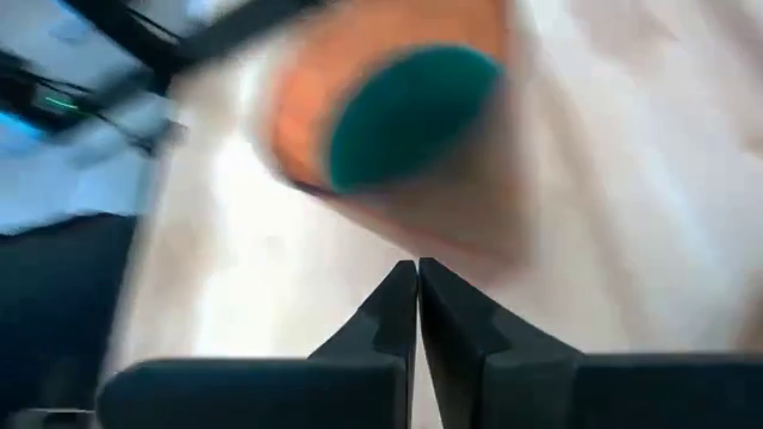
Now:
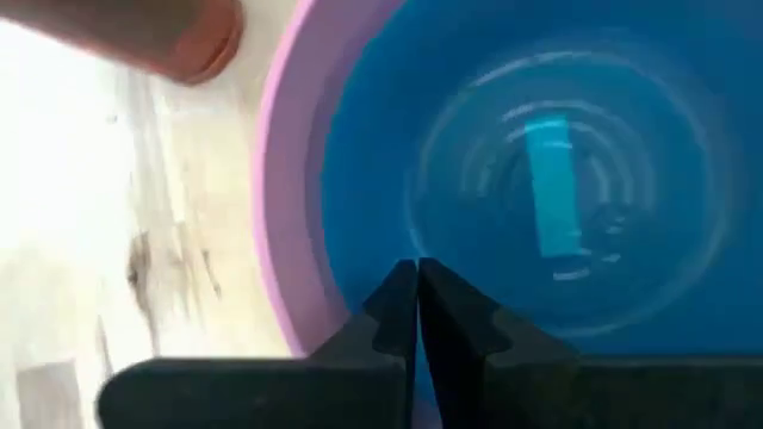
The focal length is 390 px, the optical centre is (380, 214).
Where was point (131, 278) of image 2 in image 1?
out of view
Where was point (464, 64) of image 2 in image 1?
out of view
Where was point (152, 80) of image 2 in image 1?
hidden
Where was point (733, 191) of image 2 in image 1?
out of view
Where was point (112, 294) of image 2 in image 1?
out of view
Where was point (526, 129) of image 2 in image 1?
out of view
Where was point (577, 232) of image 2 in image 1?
out of view
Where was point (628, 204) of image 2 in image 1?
out of view
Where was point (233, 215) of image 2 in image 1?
hidden
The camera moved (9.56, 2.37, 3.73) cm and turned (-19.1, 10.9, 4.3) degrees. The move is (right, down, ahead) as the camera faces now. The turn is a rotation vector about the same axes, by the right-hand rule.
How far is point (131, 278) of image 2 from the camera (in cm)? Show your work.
In image 1: out of view, so can't triangulate
Depth by eye: about 20.8 cm
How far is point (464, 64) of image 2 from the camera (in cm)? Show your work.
In image 1: out of view, so can't triangulate
Depth by eye: about 12.4 cm
